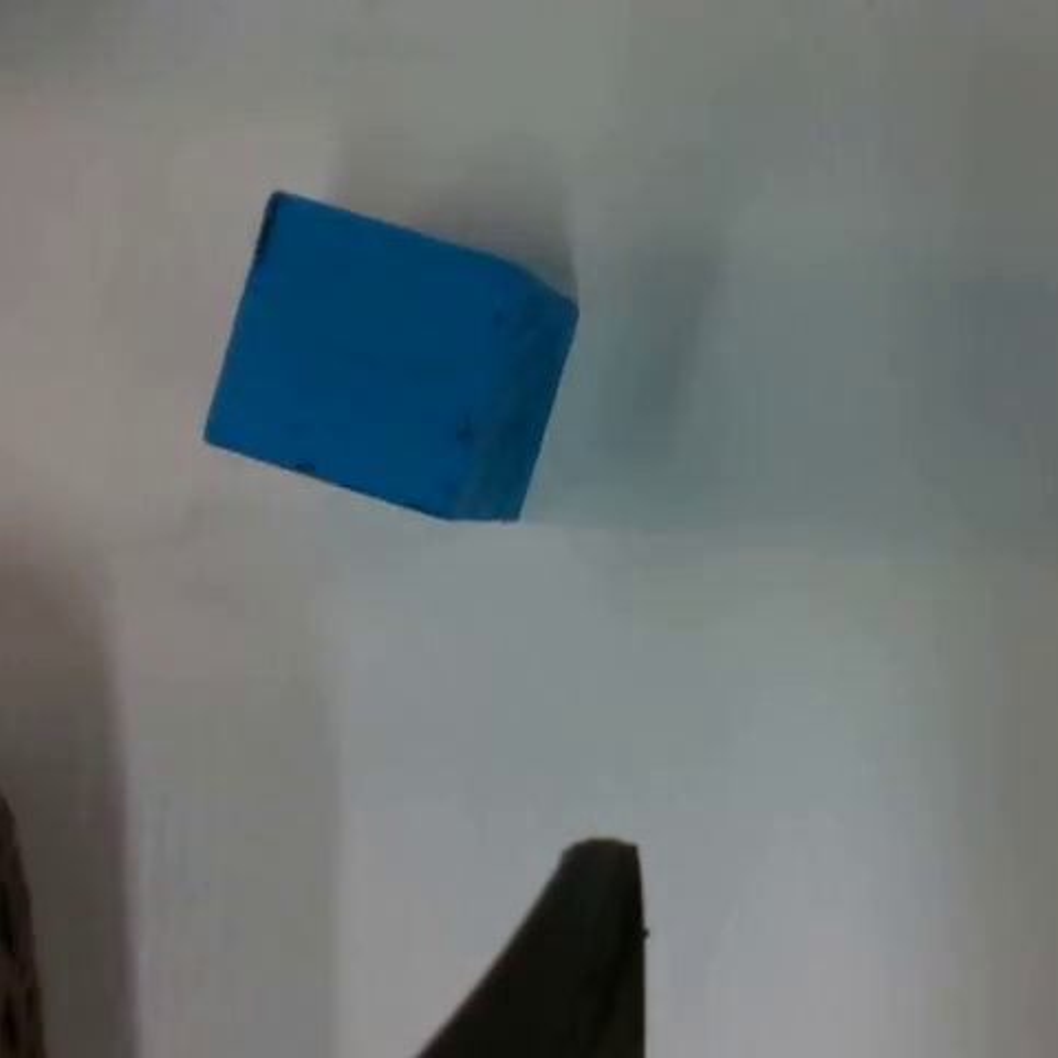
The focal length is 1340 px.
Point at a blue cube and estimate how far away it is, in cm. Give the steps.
Pixel: (391, 360)
Opposite edges: (237, 317), (549, 411)
Apparent span = sqrt((549 - 237)**2 + (411 - 317)**2) = 326 px
Physical span ~ 6.3 cm
Depth = focal length * physical span / apparent span = 1340 * 6.3 / 326 = 25.9 cm
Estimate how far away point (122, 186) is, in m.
0.30
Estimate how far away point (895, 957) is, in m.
0.28
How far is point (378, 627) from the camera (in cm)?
29.2
